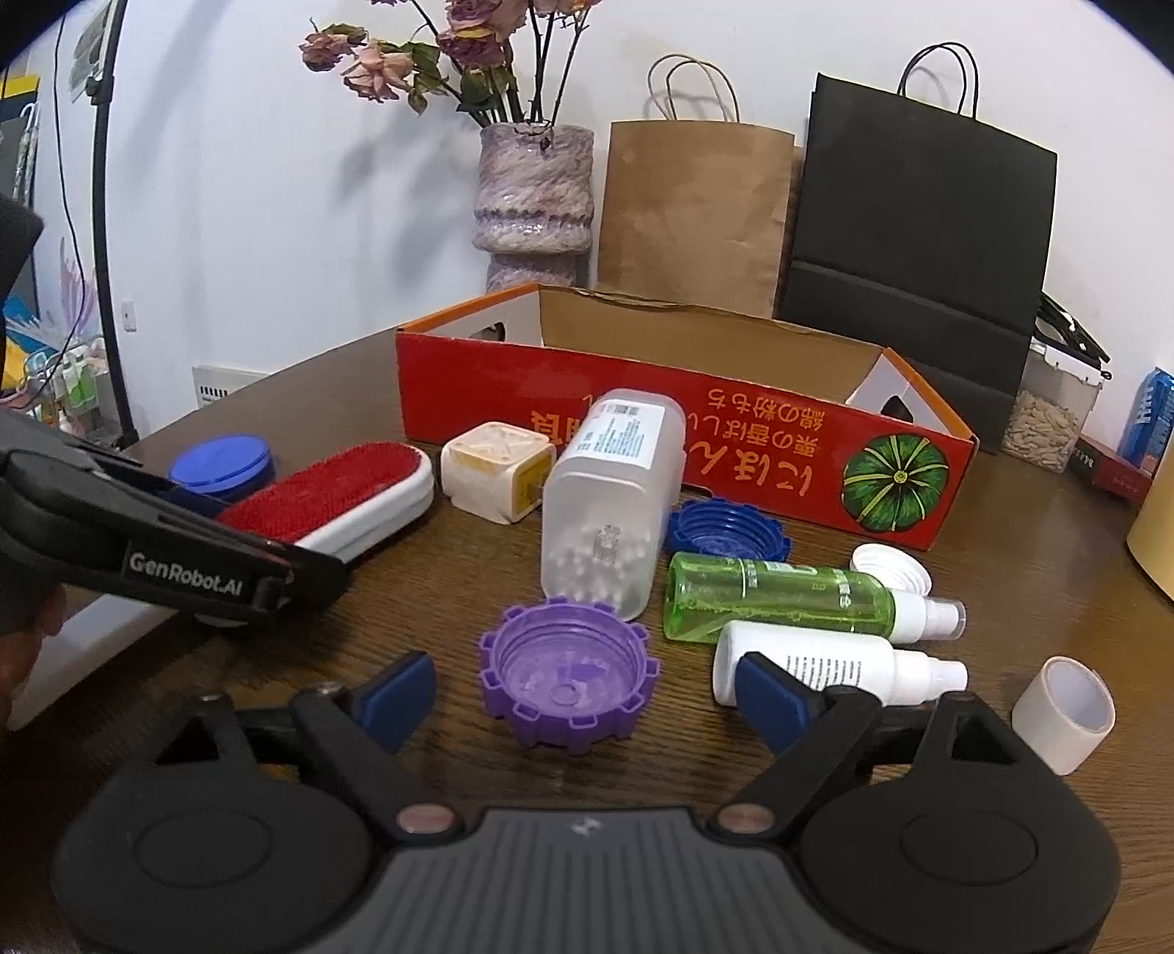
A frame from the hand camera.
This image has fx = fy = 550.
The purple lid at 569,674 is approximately 0.052 m in width.
